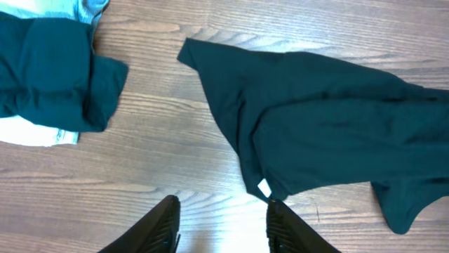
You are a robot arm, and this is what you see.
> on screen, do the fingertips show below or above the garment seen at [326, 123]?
below
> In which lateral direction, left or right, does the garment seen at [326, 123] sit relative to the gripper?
right
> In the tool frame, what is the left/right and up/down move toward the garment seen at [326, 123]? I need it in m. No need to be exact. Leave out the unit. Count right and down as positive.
0.17, 0.09
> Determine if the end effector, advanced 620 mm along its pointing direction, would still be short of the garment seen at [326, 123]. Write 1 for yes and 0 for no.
0
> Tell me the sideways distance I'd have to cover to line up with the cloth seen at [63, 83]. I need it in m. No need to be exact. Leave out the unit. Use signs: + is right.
-0.24
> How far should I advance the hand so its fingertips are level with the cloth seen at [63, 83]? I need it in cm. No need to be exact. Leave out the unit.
25
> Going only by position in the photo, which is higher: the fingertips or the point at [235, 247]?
the fingertips
